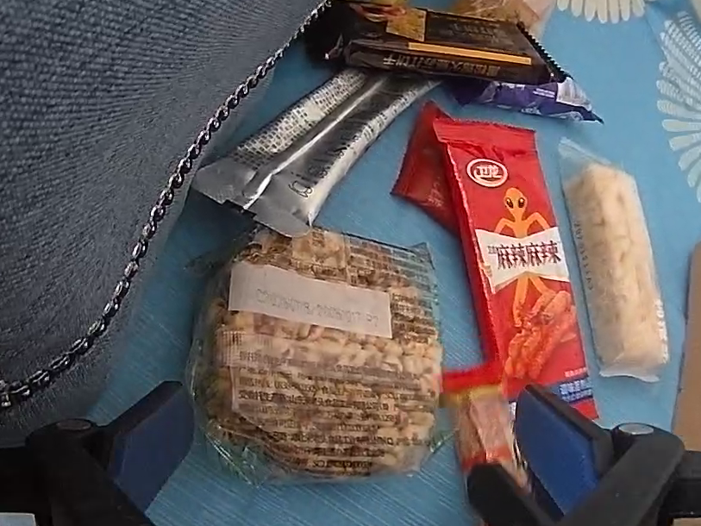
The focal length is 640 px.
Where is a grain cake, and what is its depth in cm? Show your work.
Pixel: (314, 353)
Endpoints: (315, 477), (318, 227)
Span in the image = sqrt((318 - 315)^2 + (477 - 227)^2) = 250 px
Real span ≈ 7.8 cm
Distance = focal length * real span / span in the image = 640 * 7.8 / 250 = 20.0 cm
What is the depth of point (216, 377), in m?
0.168
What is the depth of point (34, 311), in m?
0.096
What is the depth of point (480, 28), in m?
0.304
